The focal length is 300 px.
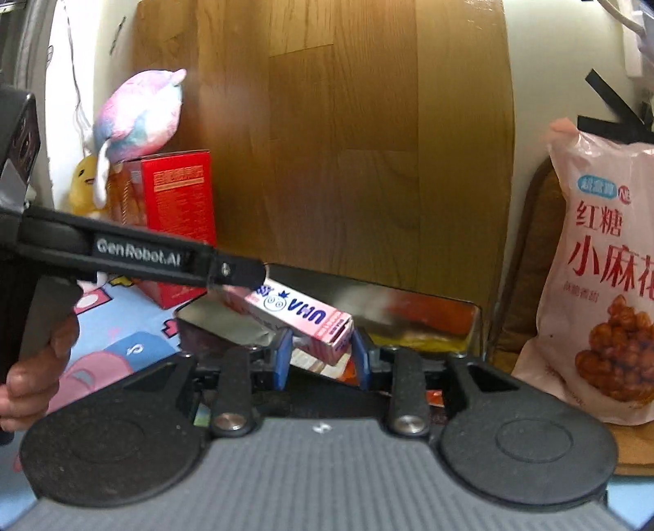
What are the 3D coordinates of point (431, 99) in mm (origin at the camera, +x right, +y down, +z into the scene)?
(106, -152, 245)

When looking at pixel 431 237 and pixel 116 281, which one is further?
pixel 116 281

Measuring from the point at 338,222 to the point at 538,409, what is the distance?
1.020 ft

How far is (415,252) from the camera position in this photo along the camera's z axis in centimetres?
32.0

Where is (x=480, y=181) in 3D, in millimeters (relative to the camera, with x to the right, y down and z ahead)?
(154, -76, 254)

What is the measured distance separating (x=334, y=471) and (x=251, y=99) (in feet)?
1.317

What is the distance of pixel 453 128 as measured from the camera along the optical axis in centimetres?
24.5

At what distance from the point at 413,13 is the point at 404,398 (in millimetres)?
333

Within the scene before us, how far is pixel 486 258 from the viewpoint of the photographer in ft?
0.939

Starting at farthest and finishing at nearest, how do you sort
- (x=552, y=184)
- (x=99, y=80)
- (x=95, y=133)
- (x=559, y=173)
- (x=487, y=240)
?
(x=99, y=80) → (x=95, y=133) → (x=487, y=240) → (x=552, y=184) → (x=559, y=173)

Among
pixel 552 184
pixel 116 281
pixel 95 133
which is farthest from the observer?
pixel 116 281

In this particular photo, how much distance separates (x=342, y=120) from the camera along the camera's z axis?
11.77 inches

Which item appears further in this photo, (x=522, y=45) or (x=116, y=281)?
(x=116, y=281)

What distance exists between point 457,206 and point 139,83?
441 mm

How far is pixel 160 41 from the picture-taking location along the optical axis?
1.273ft

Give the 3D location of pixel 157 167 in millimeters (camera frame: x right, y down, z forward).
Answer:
(-185, -107, 304)

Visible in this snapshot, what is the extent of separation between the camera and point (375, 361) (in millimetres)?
97

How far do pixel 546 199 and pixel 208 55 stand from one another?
1.561 feet

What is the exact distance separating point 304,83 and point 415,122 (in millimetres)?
137

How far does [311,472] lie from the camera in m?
0.043

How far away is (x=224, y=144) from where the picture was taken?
0.393 meters

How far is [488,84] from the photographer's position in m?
0.212

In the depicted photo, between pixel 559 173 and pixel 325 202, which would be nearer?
pixel 559 173
